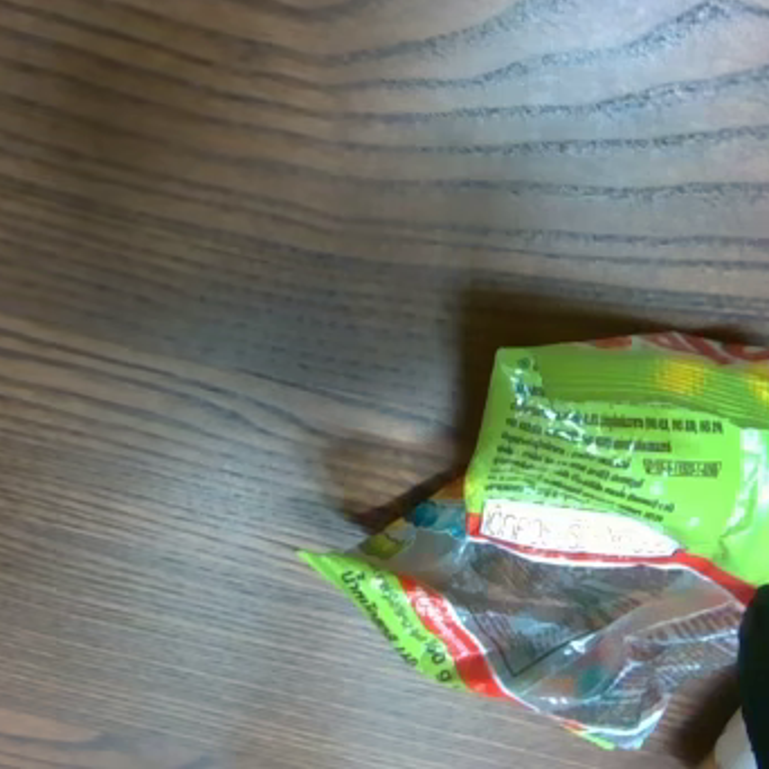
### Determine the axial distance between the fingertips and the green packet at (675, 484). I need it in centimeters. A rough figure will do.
approximately 6 cm

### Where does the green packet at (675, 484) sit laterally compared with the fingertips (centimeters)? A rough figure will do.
7 cm right

